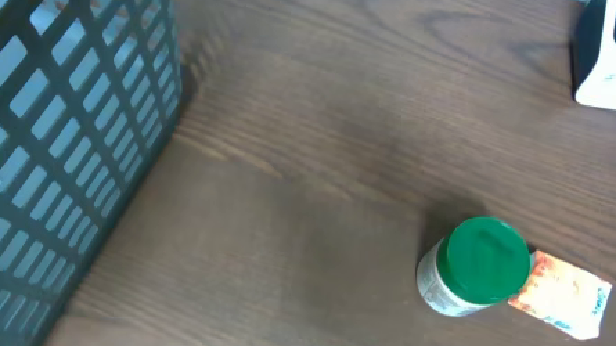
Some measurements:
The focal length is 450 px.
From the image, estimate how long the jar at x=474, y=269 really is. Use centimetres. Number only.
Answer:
9.2
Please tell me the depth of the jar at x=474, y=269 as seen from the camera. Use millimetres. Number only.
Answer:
339
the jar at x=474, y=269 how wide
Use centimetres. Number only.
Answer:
6.2
